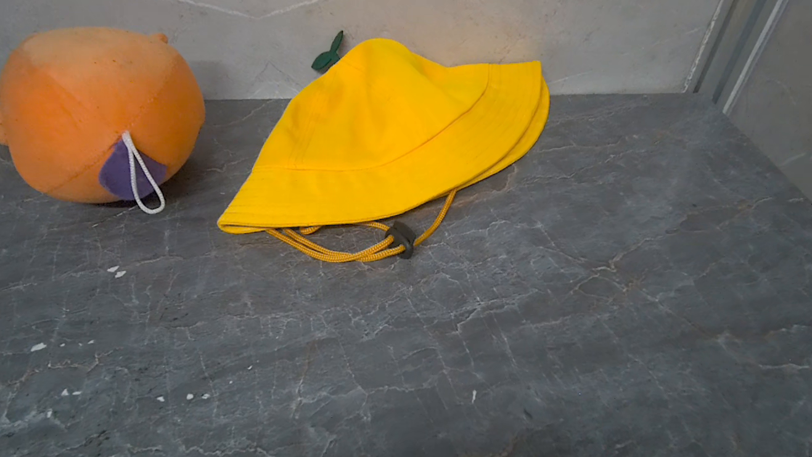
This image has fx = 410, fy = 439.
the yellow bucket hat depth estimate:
12 inches.
